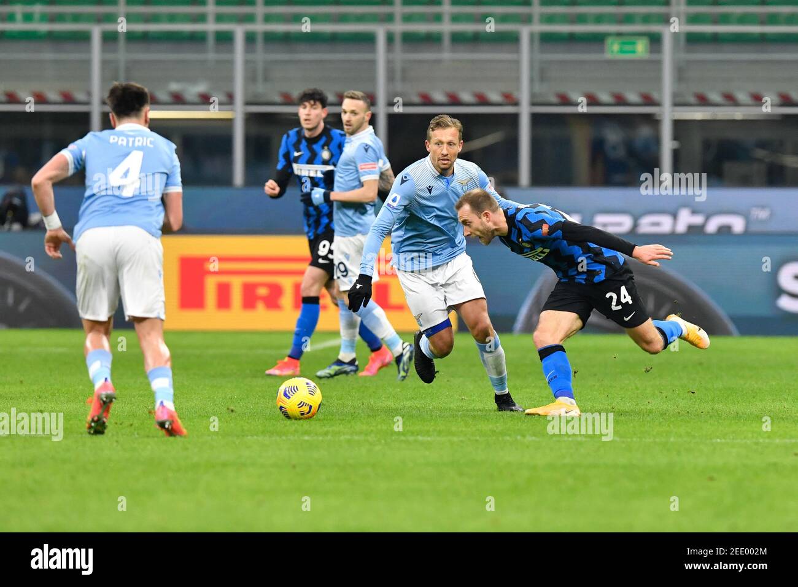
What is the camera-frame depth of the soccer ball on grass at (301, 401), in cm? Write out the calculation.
Opposite edges: (276, 398), (322, 398)
Physical size parallel to the image plane ≈ 27.8 cm
Size in the image = 322 - 276 = 46 px
Focal length ≈ 1280 px
Distance = focal length · physical size / size in the image = 1280 · 27.8 / 46 = 773.6 cm
